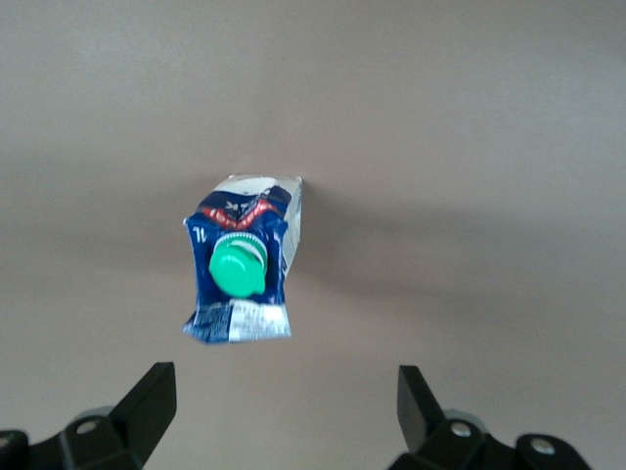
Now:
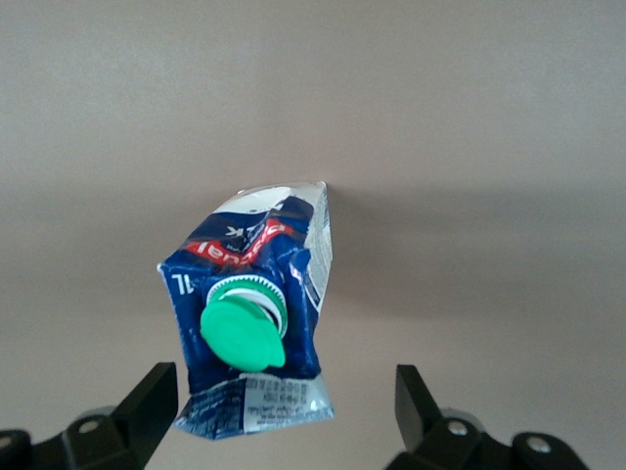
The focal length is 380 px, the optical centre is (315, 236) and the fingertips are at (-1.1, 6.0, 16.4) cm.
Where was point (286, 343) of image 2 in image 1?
[266, 280]
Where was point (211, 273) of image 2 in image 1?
[220, 230]
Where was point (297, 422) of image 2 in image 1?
[266, 337]
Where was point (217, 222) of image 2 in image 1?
[219, 198]
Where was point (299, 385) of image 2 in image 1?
[270, 311]
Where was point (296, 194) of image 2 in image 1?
[280, 184]
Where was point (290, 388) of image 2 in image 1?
[263, 313]
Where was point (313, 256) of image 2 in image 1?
[288, 230]
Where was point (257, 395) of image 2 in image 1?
[240, 316]
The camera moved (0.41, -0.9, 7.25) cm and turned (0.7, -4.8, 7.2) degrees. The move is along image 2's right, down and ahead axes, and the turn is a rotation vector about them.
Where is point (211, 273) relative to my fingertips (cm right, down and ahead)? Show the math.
In image 1: (220, 230)
Lens distortion: small
Without the rotation = (220, 230) rotated by (-0.7, 4.8, -7.2) degrees = (253, 244)
Shift in x = 253 - 211 = 42 px
Pixels from centre = 253 - 315 = -62 px
Depth = (focal length * move right - pixels from centre * move ahead) / shift = (380 * 0.41 - (-62) * 7.25) / 42 = (155.8 - (-449.5)) / 42 = 605.3 / 42 = 14.4 cm
Right of the camera = (x - centre x) * depth / focal length = (211 - 315) * 14.4 / 380 = -3.9 cm
Down from the camera = (y - centre y) * depth / focal length = (273 - 236) * 14.4 / 380 = 1.4 cm
Offset = (right, down, depth) - fingertips = (-3.9, 1.4, 14.4) - (-1.1, 6.0, 16.4) = (-2.8, -4.6, -2.0) cm
If I closed now, would that point be between the fingertips? no
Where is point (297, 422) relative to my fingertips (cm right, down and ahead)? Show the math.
In image 1: (266, 337)
Lens distortion: small
Without the rotation = (266, 337) rotated by (-0.7, 4.8, -7.2) degrees = (311, 345)
Shift in y = 345 - 422 = -77 px
Pixels from centre = 345 - 236 = 109 px
Depth = (focal length * move down - pixels from centre * move ahead) / shift = (380 * (-0.9) - 109 * 7.25) / (-77) = (-342 - 790.25) / (-77) = -1132.25 / (-77) = 14.7 cm
Right of the camera = (x - centre x) * depth / focal length = (297 - 315) * 14.7 / 380 = -0.7 cm
Down from the camera = (y - centre y) * depth / focal length = (422 - 236) * 14.7 / 380 = 7.2 cm
Offset = (right, down, depth) - fingertips = (-0.7, 7.2, 14.7) - (-1.1, 6.0, 16.4) = (0.4, 1.2, -1.7) cm
If I closed now, would that point be between the fingertips? maybe
